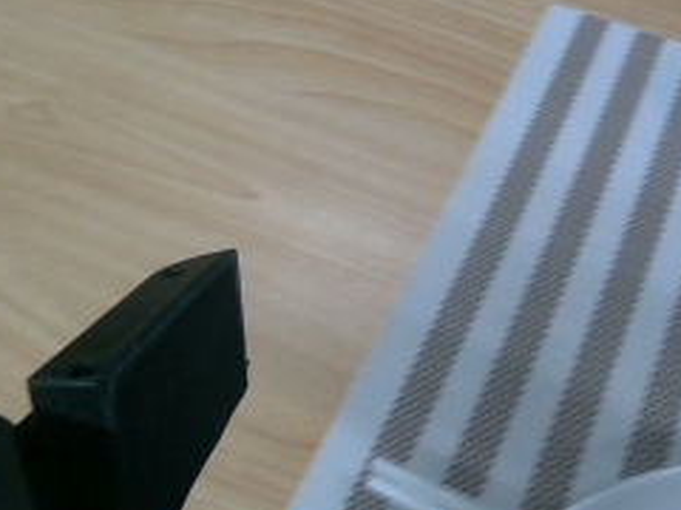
What's the camera depth reading for point (x=174, y=111)?

250 mm

For this photo, is point (x=480, y=32) or the striped placemat at (x=619, y=185) closer to the camera?

the striped placemat at (x=619, y=185)

Measure point (x=529, y=432) to point (x=66, y=148), straight line.

198 mm

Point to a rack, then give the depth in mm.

not found

What's the distance to the thin white stick from the camera position?

152 mm

